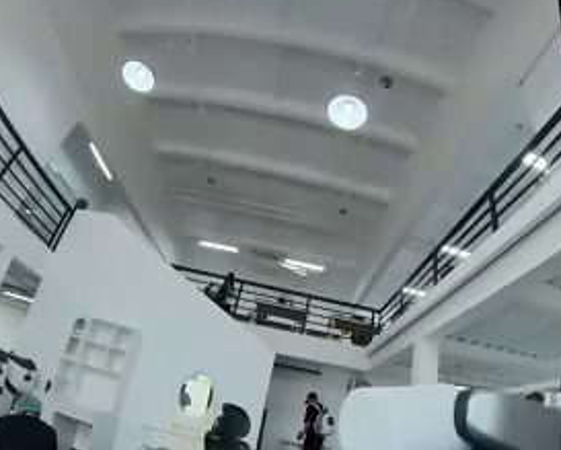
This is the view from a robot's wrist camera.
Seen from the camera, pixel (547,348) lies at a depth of 312.8 centimeters.
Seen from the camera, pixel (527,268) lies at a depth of 177.4 centimeters.
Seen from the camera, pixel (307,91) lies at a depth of 554.3 centimeters.
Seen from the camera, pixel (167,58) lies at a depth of 558.1 centimeters.
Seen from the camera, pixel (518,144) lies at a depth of 440.8 centimeters.
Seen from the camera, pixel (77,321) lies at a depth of 415.3 centimeters.
